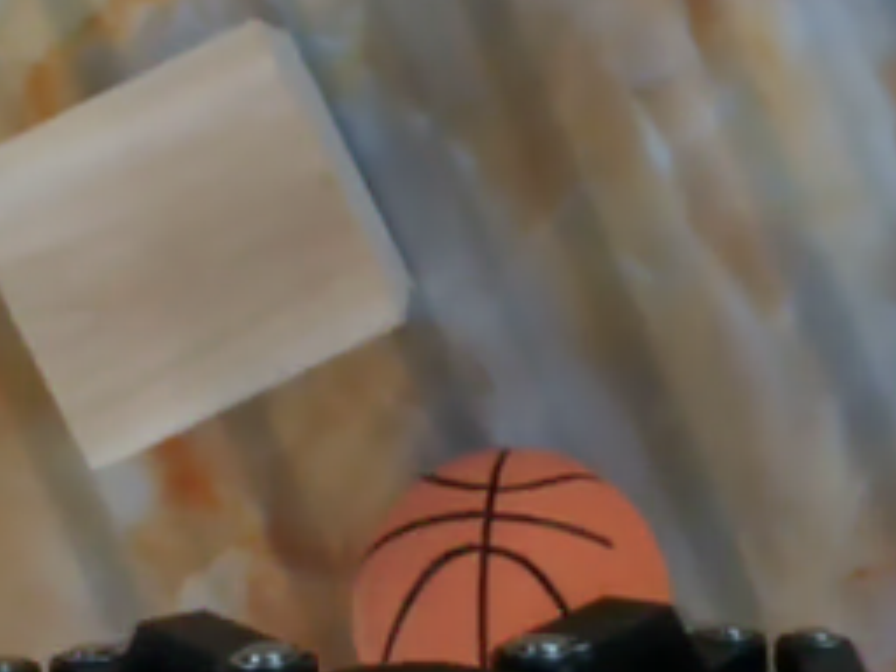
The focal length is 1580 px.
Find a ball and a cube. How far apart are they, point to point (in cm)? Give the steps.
Ball: pixel (505, 558), depth ≈ 27.9 cm
Cube: pixel (180, 236), depth ≈ 27.1 cm
Gap across the image ≈ 8.0 cm
Depth gap = 27.9 − 27.1 = 0.8 cm
Total distance = √(gap across the image² + depth gap²) = √(8.0² + 0.8²) = 8.0 cm
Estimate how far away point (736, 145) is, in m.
0.329
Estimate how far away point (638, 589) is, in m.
0.287
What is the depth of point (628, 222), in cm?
33.1
